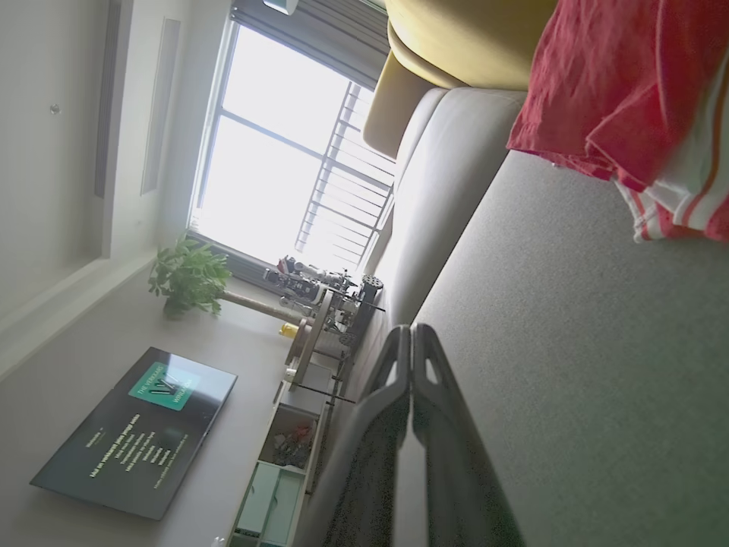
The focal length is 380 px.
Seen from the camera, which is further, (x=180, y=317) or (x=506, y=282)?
(x=180, y=317)

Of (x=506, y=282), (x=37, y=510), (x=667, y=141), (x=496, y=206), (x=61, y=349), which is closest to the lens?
(x=667, y=141)

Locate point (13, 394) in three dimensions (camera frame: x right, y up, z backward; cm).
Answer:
(-225.5, -78.0, -255.7)

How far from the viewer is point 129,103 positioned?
2898 millimetres

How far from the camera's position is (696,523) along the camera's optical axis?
0.111 meters

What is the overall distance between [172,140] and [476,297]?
12.764 ft

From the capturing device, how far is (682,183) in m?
0.140

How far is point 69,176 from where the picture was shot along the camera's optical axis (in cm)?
290.2

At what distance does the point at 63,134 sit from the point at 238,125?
1413 millimetres

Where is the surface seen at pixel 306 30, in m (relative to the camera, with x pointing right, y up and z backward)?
(-0.480, 2.035, -3.157)

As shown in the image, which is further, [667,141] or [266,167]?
[266,167]

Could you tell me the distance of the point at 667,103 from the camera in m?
0.136

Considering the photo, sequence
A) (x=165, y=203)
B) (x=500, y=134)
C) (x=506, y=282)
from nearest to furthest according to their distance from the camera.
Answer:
(x=506, y=282) → (x=500, y=134) → (x=165, y=203)

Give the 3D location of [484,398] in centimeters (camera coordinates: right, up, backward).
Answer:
(8.1, -8.4, -24.6)

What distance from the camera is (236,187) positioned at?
4060 millimetres

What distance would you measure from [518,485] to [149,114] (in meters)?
3.715

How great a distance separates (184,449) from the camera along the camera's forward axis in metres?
2.516

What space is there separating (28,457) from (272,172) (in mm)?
2874

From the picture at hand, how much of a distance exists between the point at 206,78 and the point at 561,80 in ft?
12.196

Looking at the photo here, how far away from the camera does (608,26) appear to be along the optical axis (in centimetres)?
15.8

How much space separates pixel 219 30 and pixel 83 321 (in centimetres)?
254.6

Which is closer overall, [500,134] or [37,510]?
[500,134]

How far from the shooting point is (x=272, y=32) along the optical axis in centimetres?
318.3
